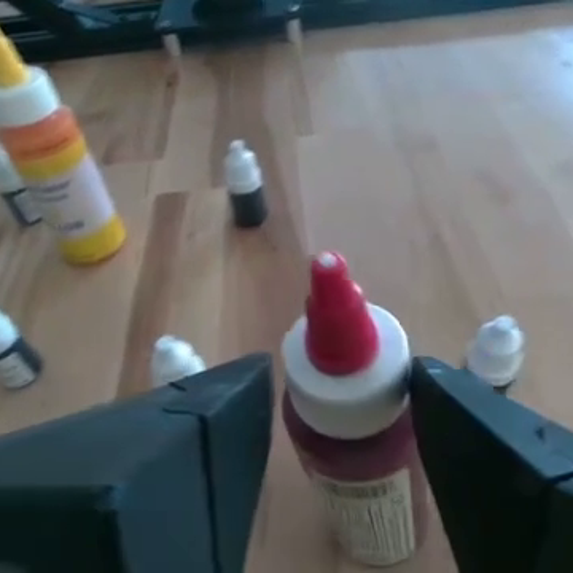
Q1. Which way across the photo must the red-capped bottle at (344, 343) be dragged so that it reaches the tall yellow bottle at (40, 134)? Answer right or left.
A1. Left

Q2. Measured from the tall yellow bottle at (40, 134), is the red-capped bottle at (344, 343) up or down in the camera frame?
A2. Down

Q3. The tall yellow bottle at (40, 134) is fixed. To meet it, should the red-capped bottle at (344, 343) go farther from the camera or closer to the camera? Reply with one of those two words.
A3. Farther

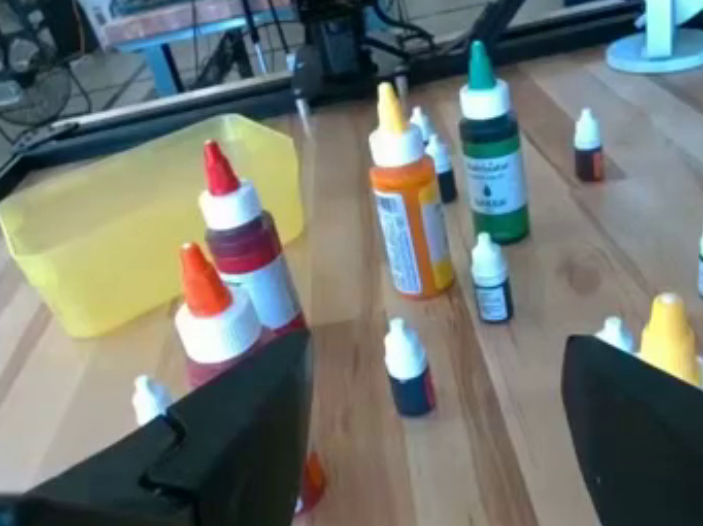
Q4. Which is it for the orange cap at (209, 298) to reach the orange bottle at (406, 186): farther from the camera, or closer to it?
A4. Farther

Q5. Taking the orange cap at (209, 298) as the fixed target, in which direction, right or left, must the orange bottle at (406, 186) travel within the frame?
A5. Left

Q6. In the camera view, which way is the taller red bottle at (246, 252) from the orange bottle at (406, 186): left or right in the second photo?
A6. Left

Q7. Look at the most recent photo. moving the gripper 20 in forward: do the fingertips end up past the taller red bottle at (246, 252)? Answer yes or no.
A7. Yes

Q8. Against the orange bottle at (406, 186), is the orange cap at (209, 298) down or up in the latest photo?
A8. Down

